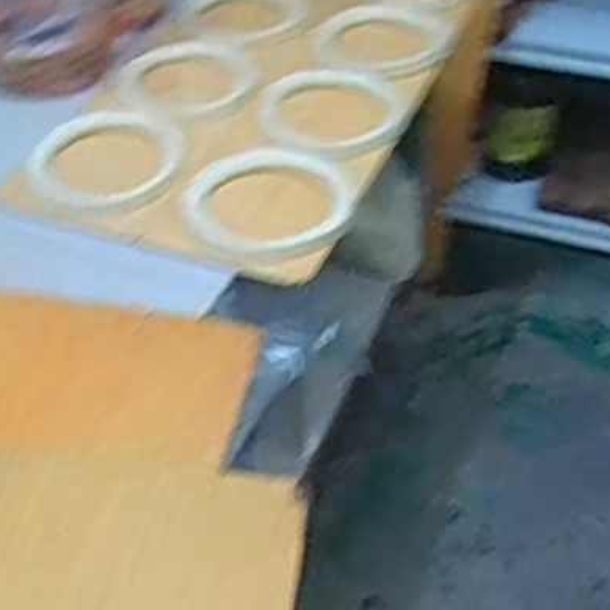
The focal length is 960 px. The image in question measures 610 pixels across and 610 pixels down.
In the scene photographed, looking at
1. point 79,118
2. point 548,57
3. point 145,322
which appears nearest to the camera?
point 145,322

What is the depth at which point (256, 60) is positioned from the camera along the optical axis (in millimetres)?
1290

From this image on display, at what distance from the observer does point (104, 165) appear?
1.178 meters

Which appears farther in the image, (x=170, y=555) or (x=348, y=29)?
(x=348, y=29)

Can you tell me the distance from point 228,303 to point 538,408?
1.023m

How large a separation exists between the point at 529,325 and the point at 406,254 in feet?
1.241

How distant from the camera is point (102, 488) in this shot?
822 millimetres

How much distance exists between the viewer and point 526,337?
6.736 feet

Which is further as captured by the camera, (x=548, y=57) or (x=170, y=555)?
(x=548, y=57)

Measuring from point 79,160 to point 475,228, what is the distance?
4.102ft

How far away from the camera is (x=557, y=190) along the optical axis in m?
2.354

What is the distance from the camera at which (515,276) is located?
225.0cm

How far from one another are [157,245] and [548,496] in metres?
0.953

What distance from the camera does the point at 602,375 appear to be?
2.021 metres

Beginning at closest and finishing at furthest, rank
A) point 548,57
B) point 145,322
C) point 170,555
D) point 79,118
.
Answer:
point 170,555
point 145,322
point 79,118
point 548,57

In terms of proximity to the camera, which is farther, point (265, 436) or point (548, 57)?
point (548, 57)

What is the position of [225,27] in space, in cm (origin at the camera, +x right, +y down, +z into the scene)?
(-12.0, -41.7, 142.2)

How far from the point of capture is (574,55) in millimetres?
2018

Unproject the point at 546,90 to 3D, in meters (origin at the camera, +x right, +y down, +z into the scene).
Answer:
(0.563, -0.502, 2.246)

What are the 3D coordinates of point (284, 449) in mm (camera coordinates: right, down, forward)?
(-34, 238, 1587)

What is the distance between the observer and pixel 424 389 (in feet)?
5.914

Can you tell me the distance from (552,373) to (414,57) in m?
0.905

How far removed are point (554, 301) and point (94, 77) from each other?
1.238 meters
